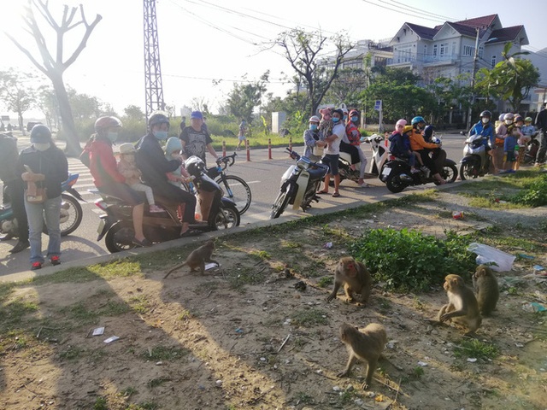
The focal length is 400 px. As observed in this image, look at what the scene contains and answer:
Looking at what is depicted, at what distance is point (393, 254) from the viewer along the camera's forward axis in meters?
4.09

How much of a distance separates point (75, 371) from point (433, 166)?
8606 millimetres

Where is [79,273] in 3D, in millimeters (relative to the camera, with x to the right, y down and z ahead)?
(-2098, 743, 4293)

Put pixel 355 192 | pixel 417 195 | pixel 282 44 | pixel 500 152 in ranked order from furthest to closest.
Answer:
1. pixel 282 44
2. pixel 500 152
3. pixel 355 192
4. pixel 417 195

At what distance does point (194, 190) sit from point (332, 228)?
2.15 metres

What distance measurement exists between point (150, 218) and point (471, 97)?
42.8m

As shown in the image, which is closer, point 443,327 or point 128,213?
point 443,327

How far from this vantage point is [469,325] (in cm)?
306

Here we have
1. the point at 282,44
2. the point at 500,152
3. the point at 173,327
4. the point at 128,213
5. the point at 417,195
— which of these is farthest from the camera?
the point at 282,44

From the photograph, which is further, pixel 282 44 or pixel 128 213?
pixel 282 44

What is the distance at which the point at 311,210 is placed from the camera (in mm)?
7125

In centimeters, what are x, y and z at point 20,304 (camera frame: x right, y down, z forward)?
(-228, 90, 358)

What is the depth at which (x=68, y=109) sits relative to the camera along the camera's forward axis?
68.9 feet

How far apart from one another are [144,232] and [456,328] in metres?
3.74

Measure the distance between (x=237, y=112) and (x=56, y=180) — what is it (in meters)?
40.7

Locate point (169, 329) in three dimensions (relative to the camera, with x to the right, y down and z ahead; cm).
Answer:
(-82, 98, 314)

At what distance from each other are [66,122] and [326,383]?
72.4ft

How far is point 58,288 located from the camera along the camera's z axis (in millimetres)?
3941

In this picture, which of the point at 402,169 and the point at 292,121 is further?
the point at 292,121

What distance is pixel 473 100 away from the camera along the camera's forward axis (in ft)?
134

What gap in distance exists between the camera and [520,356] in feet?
9.18

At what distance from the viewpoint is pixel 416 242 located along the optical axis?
4223 millimetres

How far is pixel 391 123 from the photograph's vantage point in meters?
38.8
